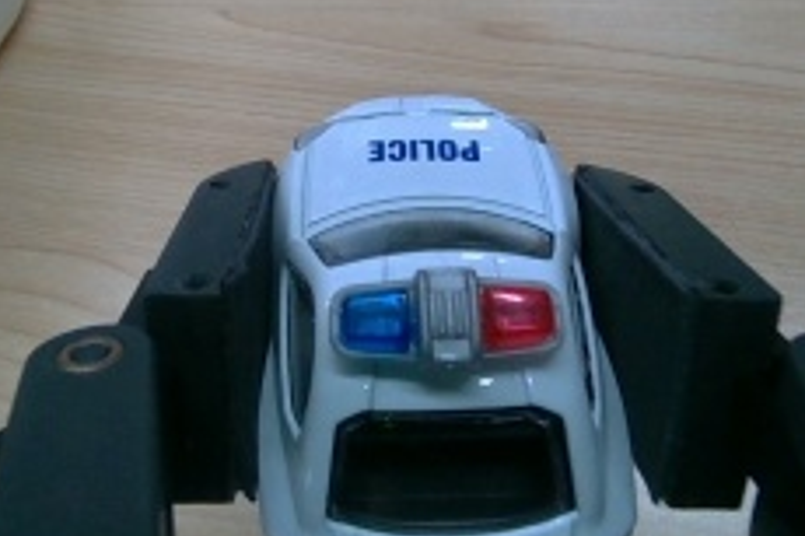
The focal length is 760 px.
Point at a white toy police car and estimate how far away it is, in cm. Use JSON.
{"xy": [446, 464], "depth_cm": 7.8}
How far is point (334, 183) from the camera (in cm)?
9.0
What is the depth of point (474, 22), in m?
0.246
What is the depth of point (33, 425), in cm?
5.9
